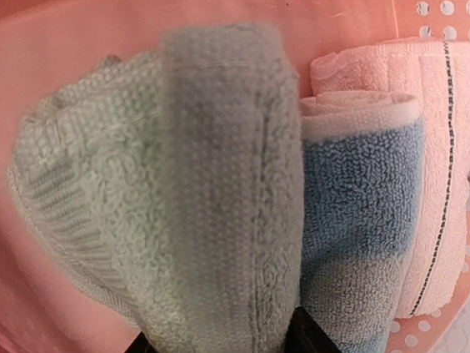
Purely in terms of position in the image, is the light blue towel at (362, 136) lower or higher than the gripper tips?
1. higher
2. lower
1.
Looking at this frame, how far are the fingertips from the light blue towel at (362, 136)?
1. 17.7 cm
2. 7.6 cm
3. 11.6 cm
2.
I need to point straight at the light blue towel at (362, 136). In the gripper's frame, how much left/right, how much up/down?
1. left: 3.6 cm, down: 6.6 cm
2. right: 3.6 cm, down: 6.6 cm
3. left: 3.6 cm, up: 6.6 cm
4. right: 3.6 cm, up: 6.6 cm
4.
